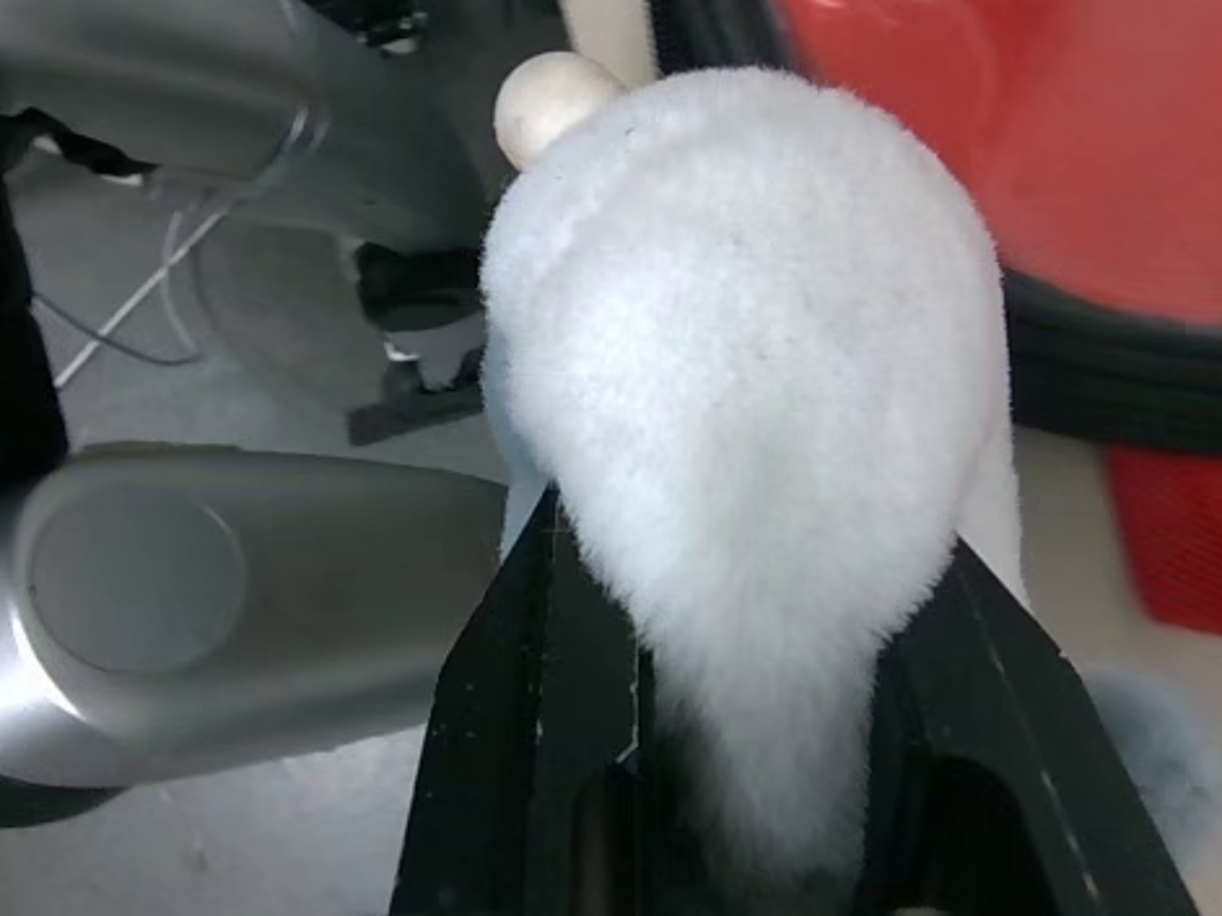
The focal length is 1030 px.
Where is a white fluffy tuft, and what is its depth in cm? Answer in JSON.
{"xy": [745, 291], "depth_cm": 6.6}
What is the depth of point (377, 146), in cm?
52.0
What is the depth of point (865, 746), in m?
0.065
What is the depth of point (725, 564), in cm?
6.4
